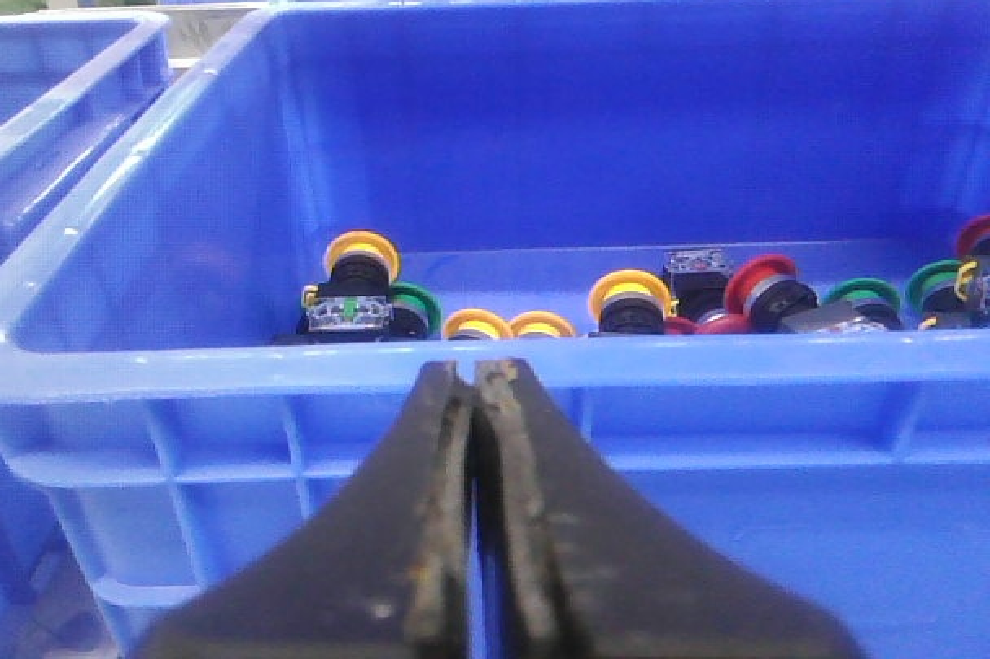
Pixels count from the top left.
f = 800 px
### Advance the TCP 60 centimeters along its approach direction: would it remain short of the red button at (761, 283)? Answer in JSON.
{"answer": false}

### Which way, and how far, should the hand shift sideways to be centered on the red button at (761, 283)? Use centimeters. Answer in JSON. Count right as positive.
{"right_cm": 14.1}

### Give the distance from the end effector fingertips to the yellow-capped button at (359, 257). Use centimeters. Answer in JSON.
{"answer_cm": 28.3}

